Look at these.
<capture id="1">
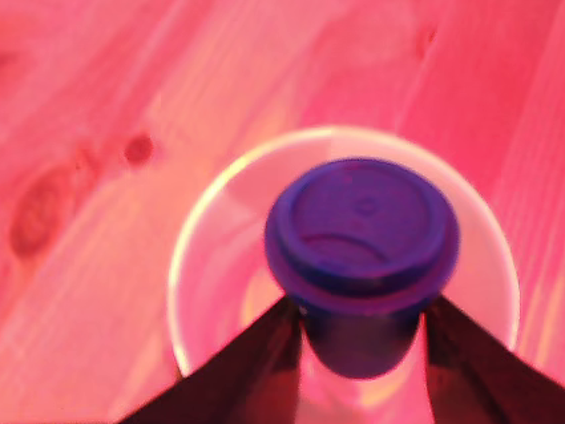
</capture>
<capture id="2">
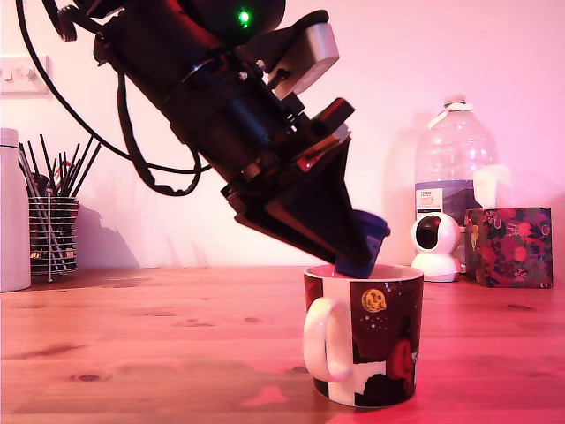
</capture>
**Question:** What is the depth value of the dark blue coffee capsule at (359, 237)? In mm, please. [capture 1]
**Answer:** about 96 mm

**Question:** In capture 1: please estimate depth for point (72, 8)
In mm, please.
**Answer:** about 254 mm

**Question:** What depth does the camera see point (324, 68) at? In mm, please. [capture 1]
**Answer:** about 247 mm

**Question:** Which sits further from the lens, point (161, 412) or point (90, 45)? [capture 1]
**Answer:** point (90, 45)

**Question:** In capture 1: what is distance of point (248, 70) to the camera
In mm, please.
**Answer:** about 245 mm

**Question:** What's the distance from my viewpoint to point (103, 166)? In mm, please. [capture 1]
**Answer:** about 231 mm

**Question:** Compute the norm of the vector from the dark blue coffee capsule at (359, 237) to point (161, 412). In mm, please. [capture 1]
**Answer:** about 38 mm

